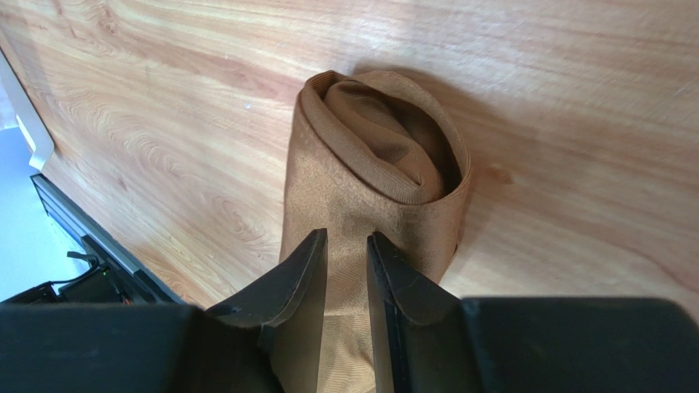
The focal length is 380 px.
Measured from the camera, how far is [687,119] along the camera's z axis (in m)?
0.092

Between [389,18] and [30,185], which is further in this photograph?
[30,185]

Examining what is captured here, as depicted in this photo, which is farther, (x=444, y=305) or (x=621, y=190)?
(x=621, y=190)

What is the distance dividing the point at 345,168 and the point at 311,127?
0.066 feet

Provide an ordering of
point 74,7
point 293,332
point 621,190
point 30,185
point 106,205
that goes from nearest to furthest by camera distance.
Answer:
point 293,332
point 621,190
point 74,7
point 106,205
point 30,185

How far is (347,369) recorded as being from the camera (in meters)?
0.224

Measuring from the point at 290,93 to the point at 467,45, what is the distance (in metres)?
0.086

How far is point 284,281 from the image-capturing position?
91 mm

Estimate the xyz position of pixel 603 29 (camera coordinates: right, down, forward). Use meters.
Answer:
(0.065, -0.043, 0.095)

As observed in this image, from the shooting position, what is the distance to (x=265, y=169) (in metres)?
0.212

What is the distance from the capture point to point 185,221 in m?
0.313

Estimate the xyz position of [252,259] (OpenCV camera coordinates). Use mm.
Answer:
(-68, 45, 265)

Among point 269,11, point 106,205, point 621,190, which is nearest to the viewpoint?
point 621,190

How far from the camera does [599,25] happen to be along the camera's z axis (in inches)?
3.75

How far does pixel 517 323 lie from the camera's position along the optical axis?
3.3cm

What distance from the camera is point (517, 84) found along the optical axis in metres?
0.113

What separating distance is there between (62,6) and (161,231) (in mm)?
202

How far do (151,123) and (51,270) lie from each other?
0.665m

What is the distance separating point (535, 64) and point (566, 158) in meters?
0.030

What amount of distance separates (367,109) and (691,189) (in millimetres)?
96

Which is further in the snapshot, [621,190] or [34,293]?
[34,293]

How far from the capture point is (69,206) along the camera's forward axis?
0.599 m

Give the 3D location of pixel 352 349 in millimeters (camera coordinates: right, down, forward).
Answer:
(2, 89, 219)
